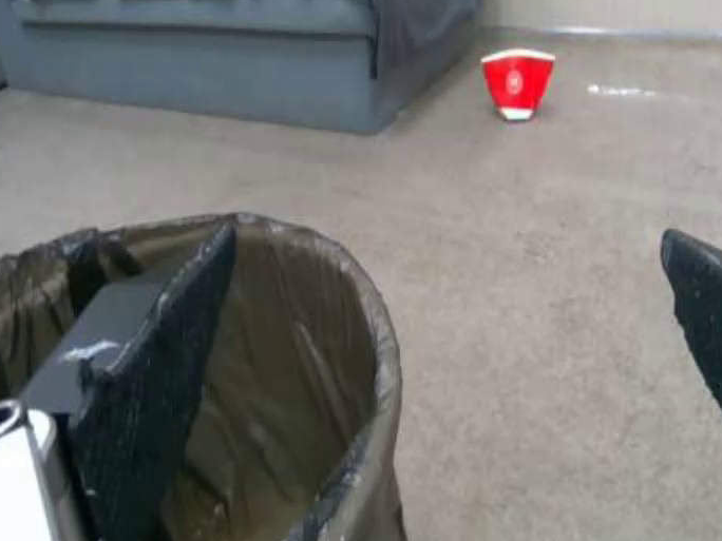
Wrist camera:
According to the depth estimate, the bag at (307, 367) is 13.7 inches from the camera.
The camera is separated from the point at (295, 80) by 45.1 inches.
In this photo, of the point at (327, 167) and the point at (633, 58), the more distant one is the point at (633, 58).
